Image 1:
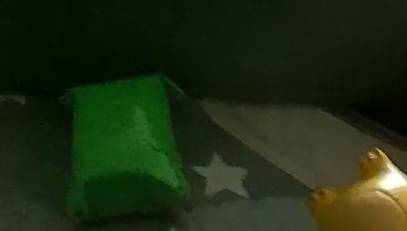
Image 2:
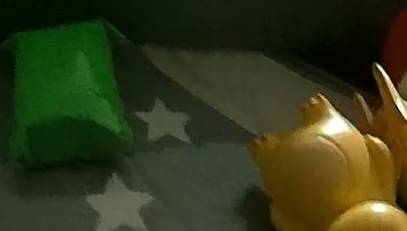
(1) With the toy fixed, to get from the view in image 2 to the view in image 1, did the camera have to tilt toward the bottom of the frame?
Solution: no
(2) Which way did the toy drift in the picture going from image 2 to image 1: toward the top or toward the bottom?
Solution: toward the bottom
